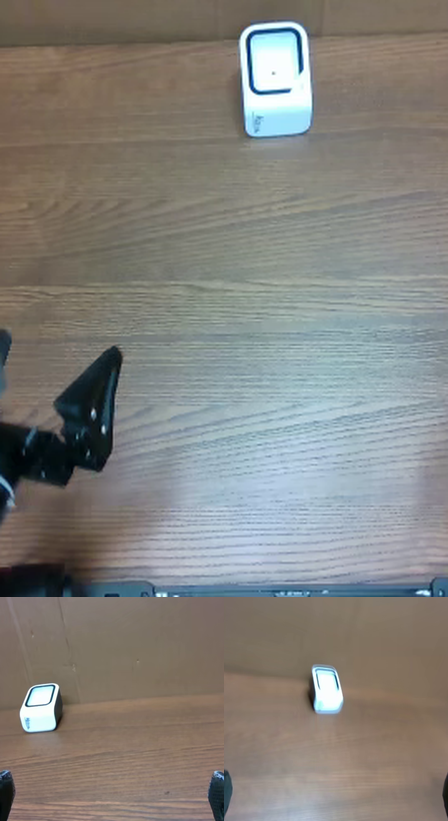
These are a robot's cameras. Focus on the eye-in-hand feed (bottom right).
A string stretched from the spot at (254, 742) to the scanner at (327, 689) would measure twenty-six centimetres.
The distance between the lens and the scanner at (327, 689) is sixty-two centimetres.
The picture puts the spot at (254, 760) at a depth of forty-five centimetres.
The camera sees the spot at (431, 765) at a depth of sixty-two centimetres.
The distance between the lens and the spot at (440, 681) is ninety-five centimetres.
